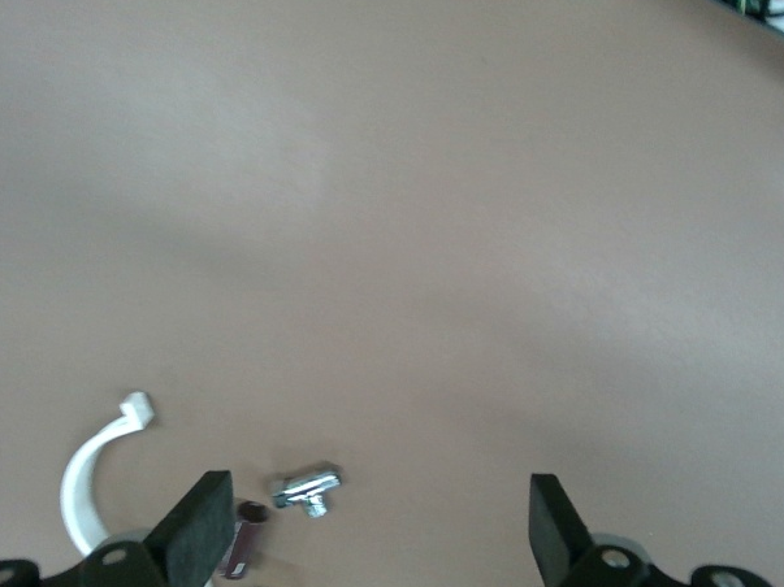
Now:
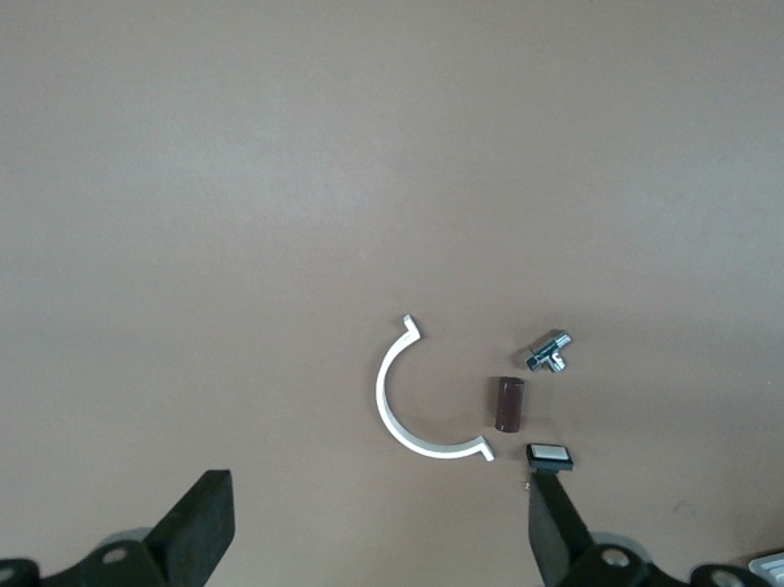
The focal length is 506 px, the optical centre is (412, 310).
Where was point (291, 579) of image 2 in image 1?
out of view
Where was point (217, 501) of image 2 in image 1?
on the gripper
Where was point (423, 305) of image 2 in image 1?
[166, 385]
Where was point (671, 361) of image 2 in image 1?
[459, 536]
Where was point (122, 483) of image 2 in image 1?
out of view
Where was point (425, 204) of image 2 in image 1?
[200, 258]
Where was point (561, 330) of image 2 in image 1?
[333, 465]
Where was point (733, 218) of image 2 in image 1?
[579, 391]
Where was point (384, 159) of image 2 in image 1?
[158, 181]
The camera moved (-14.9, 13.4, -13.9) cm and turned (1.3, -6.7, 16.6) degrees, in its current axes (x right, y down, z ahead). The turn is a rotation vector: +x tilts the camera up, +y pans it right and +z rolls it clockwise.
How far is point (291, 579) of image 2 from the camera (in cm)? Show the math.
Match in image 1: out of view, so can't triangulate
Depth ≈ 66.0 cm
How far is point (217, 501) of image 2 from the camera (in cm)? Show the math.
Match in image 1: it moves with the camera, so can't triangulate
Depth ≈ 14.0 cm
